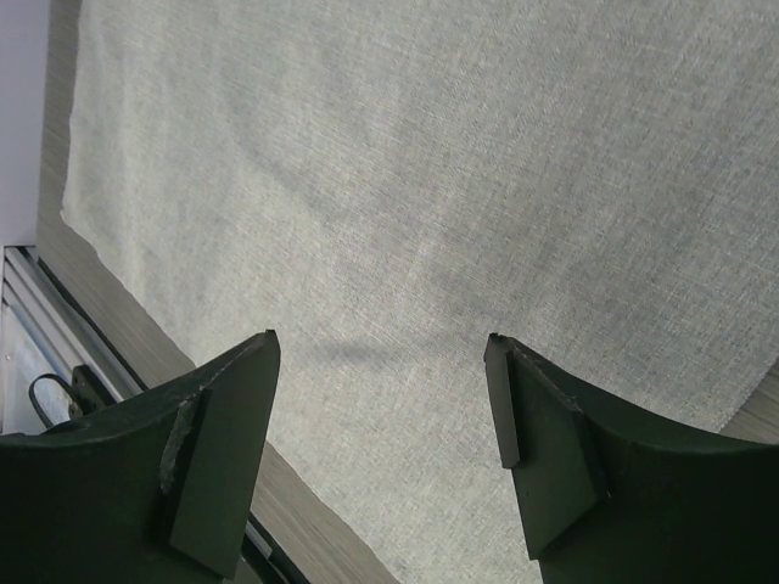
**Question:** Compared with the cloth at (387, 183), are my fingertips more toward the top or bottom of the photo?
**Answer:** bottom

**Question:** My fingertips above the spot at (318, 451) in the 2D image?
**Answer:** yes

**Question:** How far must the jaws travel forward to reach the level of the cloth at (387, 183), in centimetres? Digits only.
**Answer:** 10.3

